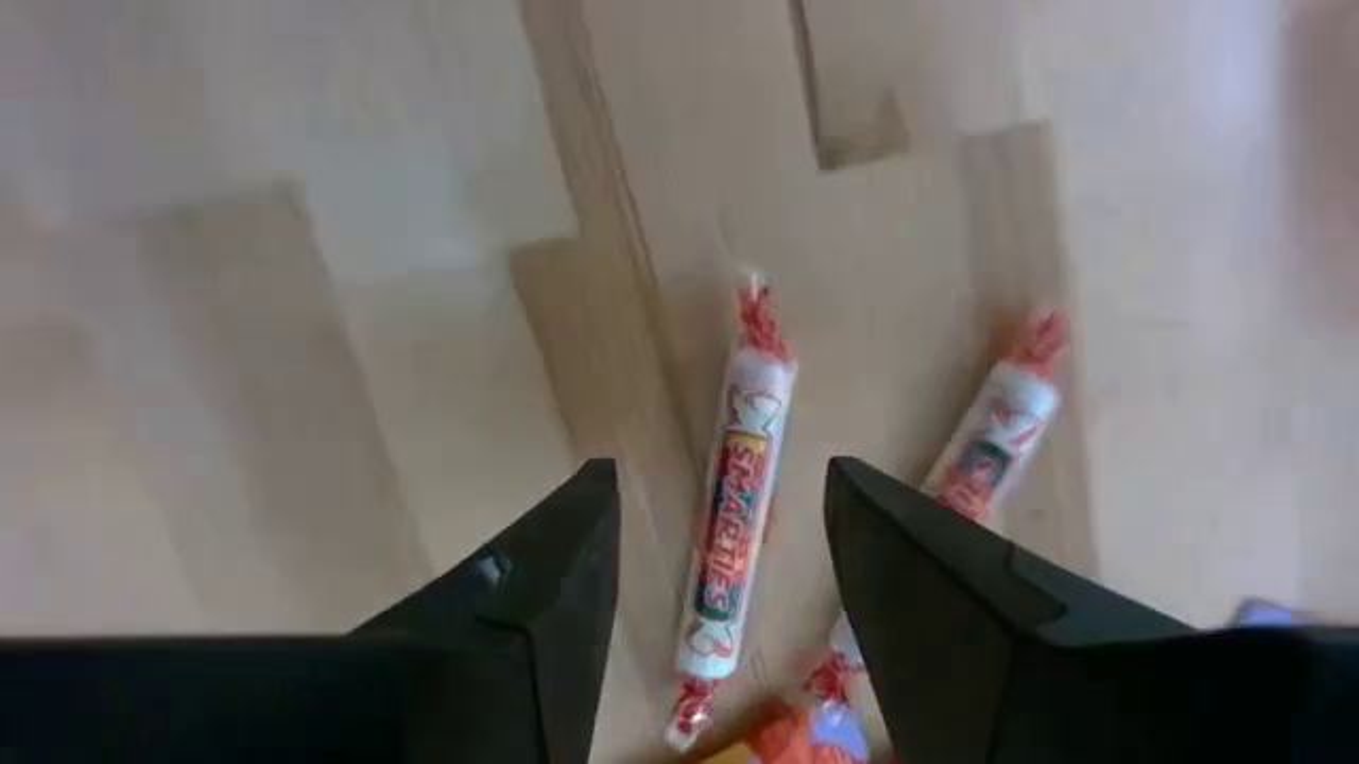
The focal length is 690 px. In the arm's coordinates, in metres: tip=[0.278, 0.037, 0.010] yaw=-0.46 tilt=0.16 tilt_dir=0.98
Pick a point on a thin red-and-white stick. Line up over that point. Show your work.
Thin red-and-white stick: pixel (727, 506)
Going straight down, the gripper lands at: (734, 468)
Offset right in the picture ≈ -0.001 m
Offset up in the picture ≈ -0.007 m
Picture right, in the arm's axes = (cos(yaw), sin(yaw)) = (cos(-0.46), sin(-0.46)) = (0.896, -0.444)
Picture up, in the arm's axes = (-sin(yaw), cos(yaw)) = (0.444, 0.896)
Move = offset right * picture right + offset up * picture up = -0.001 * (0.896, -0.444) + (-0.007) * (0.444, 0.896) = (-0.004, -0.006) m
New position = tip + move = (0.278, 0.037) + (-0.004, -0.006) = (0.274, 0.031) m
Length of the move = sqrt((-0.004)^2 + (-0.006)^2) = 0.007 m
Lined up already (within 0.02 m)? 0.007 < 0.02, so yes
